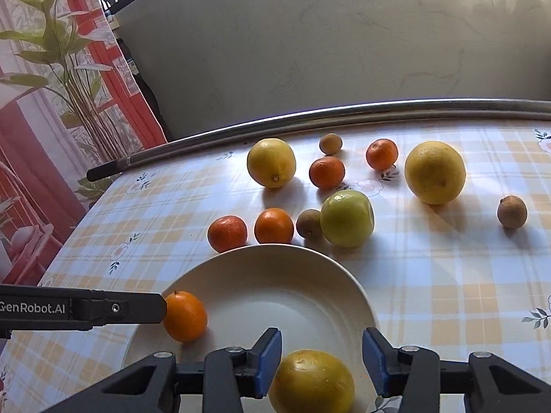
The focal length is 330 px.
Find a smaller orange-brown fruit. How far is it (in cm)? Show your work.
Location: (327, 170)
Endpoints: (310, 179), (344, 166)
Size in the image = sqrt((344 - 310)**2 + (179 - 166)**2) = 36 px
Actual size ~ 3.7 cm
Distance = focal length * actual size / size in the image = 330 * 3.7 / 36 = 33.9 cm
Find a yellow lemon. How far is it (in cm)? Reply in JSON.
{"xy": [434, 170], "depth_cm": 25.0}
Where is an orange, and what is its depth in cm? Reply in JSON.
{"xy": [185, 321], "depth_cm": 22.1}
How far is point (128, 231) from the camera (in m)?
0.395
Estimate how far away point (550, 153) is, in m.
0.291
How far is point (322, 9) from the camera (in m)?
1.044
